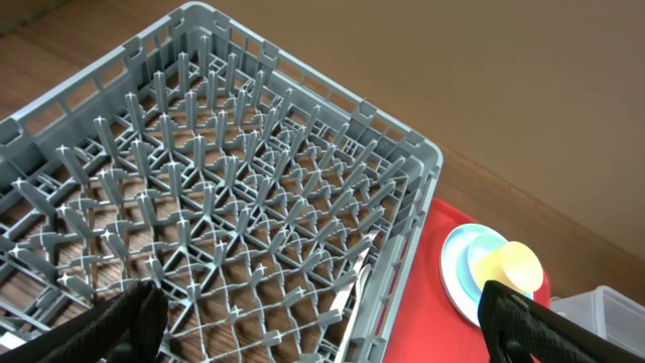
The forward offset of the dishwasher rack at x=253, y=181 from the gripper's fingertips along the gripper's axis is 39.1 cm.
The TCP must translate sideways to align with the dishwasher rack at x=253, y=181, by 11.1 cm left.
